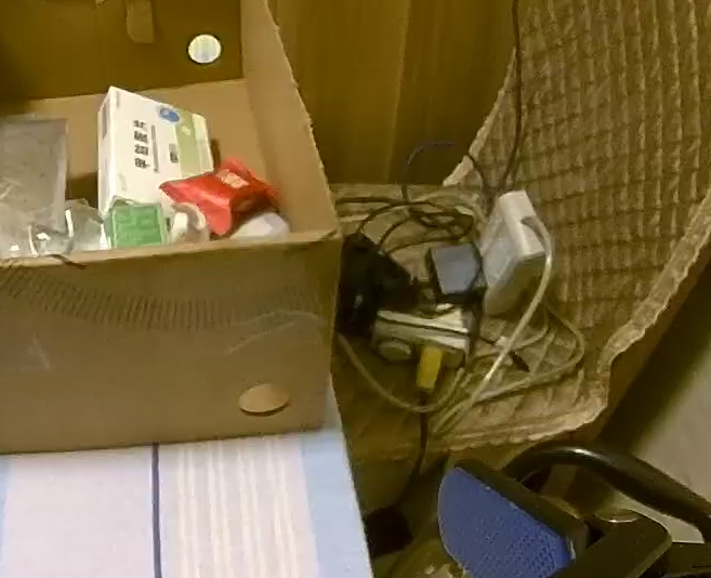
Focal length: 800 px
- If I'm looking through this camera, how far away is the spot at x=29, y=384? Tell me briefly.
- 33.1cm or so.
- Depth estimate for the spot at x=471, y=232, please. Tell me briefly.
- Estimated at 94.1cm.
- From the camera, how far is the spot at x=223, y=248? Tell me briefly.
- I'd estimate 29.9cm.
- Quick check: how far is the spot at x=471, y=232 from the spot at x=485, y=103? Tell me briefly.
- About 27.0cm, straight-line.
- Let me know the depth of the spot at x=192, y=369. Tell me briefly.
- The depth is 34.4cm.
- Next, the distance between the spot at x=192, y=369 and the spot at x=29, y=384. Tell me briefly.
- 7.2cm or so.
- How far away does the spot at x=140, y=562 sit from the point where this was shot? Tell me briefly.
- About 33.7cm.
